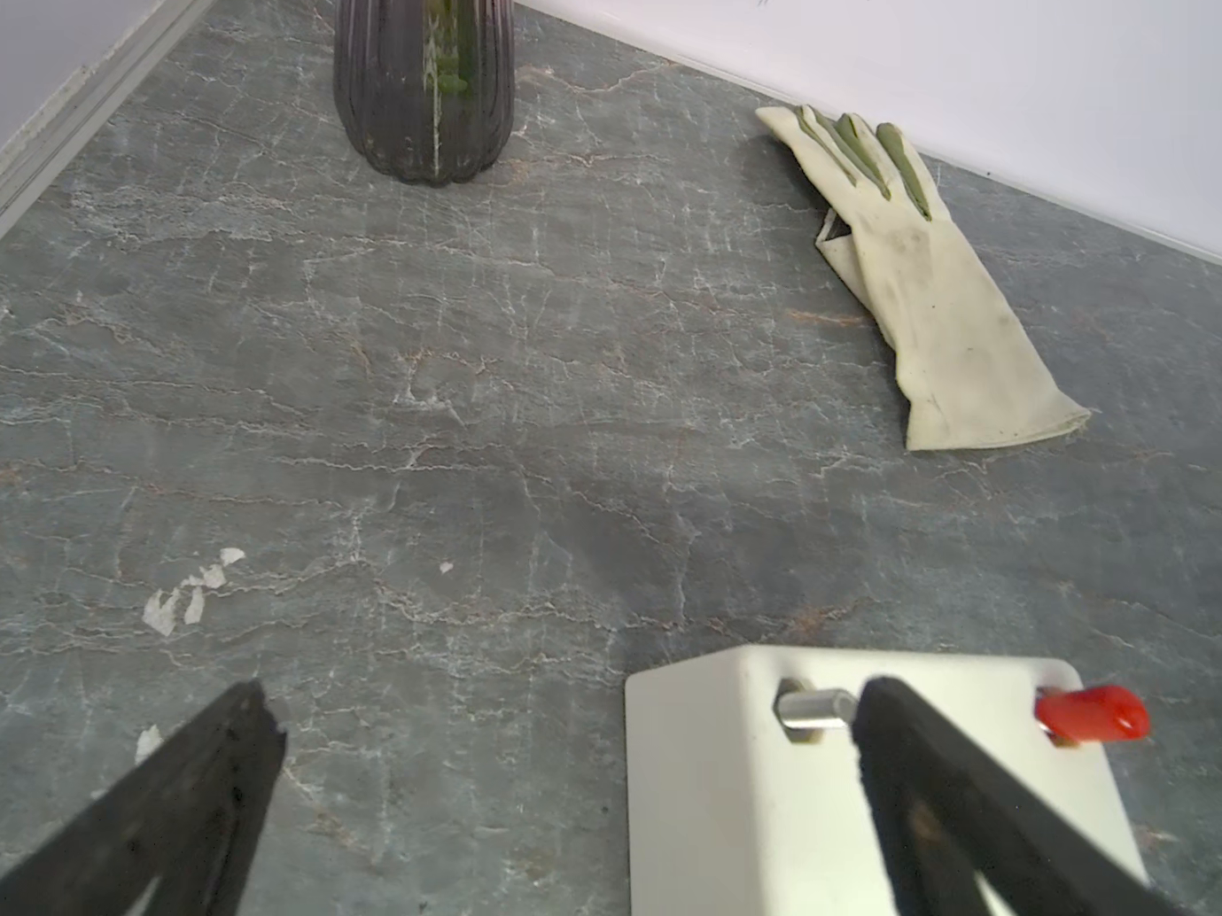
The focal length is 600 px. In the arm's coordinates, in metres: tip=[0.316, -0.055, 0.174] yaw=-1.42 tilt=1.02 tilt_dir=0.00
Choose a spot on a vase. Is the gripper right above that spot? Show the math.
Vase: at (422, 41)
Spot straight below the gripper: (458, 741)
Offset right in the image ~ -0.046 m
Offset up in the image ~ 0.277 m
Image right, in the arm's axes = (cos(yaw), sin(yaw)) = (cos(-1.42), sin(-1.42)) = (0.150, -0.989)
Image up, in the arm's axes = (-sin(yaw), cos(yaw)) = (0.989, 0.150)
Move = offset right * image right + offset up * image up = -0.046 * (0.150, -0.989) + 0.277 * (0.989, 0.150) = (0.267, 0.087) m
New position = tip + move = (0.316, -0.055) + (0.267, 0.087) = (0.583, 0.032) m
Distance to move = sqrt(0.267**2 + 0.087**2) = 0.281 m
Lined up (within 0.02 m)? 0.281 >= 0.02, so no
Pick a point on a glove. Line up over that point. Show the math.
Glove: at (938, 307)
Spot straight below the gripper: (458, 741)
Offset right in the image ~ 0.287 m
Offset up in the image ~ 0.226 m
Image right, in the arm's axes = (cos(yaw), sin(yaw)) = (cos(-1.42), sin(-1.42)) = (0.150, -0.989)
Image up, in the arm's axes = (-sin(yaw), cos(yaw)) = (0.989, 0.150)
Move = offset right * image right + offset up * image up = 0.287 * (0.150, -0.989) + 0.226 * (0.989, 0.150) = (0.267, -0.250) m
New position = tip + move = (0.316, -0.055) + (0.267, -0.250) = (0.583, -0.305) m
Distance to move = sqrt(0.267**2 + (-0.250)**2) = 0.366 m
Lined up to begin with (within 0.02 m)? 0.366 >= 0.02, so no
